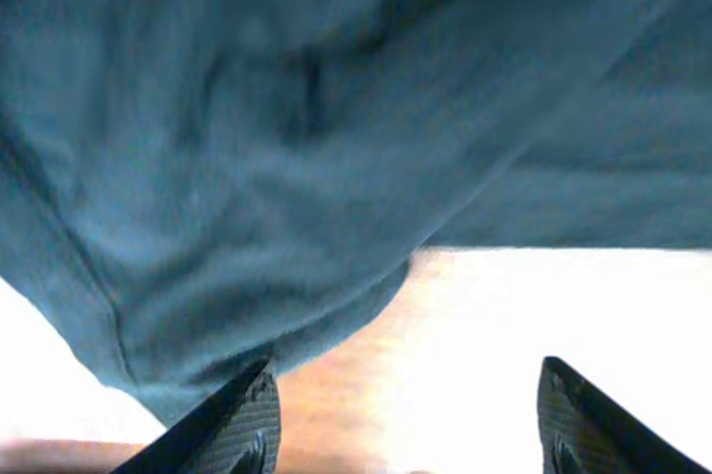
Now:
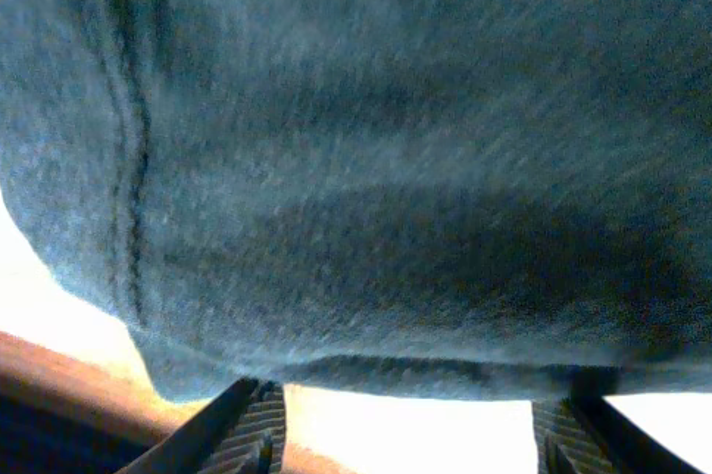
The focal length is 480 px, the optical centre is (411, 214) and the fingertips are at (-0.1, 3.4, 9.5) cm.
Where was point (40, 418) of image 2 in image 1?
out of view
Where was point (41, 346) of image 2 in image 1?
[110, 441]
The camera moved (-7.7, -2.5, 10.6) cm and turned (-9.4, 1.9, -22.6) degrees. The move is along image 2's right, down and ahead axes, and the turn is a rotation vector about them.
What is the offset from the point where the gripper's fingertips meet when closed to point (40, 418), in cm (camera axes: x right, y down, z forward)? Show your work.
Match in image 1: out of view, so can't triangulate
Depth ~ 14.7 cm
Right of the camera ~ -11.5 cm
Down from the camera ~ 6.4 cm
From the fingertips = (right, down, depth) - fingertips = (-11.5, 6.4, 14.7) - (-0.1, 3.4, 9.5) = (-11.4, 3.0, 5.2) cm
Is that point where the fingertips would close? no
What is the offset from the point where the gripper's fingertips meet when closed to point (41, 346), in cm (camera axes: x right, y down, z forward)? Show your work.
Match in image 1: (110, 441)
Lens distortion: small
Corrected for the turn = (110, 441) rotated by (9.4, -1.9, 22.6) degrees = (52, 227)
Parallax in y = 227 - 346 = -119 px
Pixels from centre = 227 - 214 = 13 px
Depth = (focal length * move down - pixels from centre * move ahead) / parallax = (480 * (-2.5) - 13 * 10.6) / (-119) = (-1200 - 137.8) / (-119) = -1337.8 / (-119) = 11.2 cm
Right of the camera = (x - centre x) * depth / focal length = (41 - 411) * 11.2 / 480 = -8.6 cm
Down from the camera = (y - centre y) * depth / focal length = (346 - 214) * 11.2 / 480 = 3.1 cm
From the fingertips = (right, down, depth) - fingertips = (-8.6, 3.1, 11.2) - (-0.1, 3.4, 9.5) = (-8.5, -0.3, 1.7) cm
Is that point where the fingertips would close? no
